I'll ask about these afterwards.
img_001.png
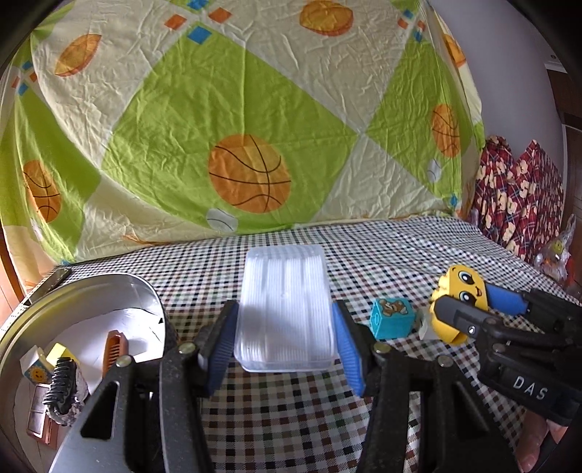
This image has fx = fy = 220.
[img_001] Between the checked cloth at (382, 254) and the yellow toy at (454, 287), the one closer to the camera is the yellow toy.
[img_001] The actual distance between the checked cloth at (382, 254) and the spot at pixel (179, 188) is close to 39.4 centimetres.
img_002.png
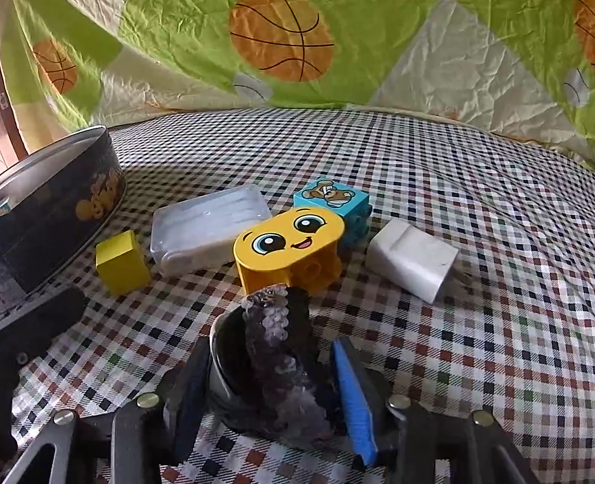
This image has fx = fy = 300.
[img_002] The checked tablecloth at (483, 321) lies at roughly 14.0 centimetres from the camera.
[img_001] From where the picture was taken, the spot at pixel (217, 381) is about 7.1 centimetres away.
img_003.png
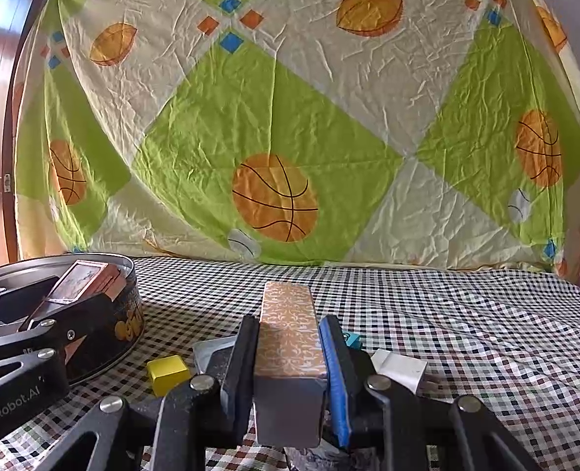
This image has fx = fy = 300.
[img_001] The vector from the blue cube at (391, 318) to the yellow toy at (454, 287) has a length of 7.6 centimetres.
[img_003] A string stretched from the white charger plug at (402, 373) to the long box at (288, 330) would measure 14.4 centimetres.
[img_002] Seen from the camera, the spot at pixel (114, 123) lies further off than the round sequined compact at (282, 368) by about 40.6 centimetres.
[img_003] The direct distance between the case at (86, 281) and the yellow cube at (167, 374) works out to 8.9 centimetres.
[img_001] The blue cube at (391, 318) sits 18.8 centimetres from the camera.
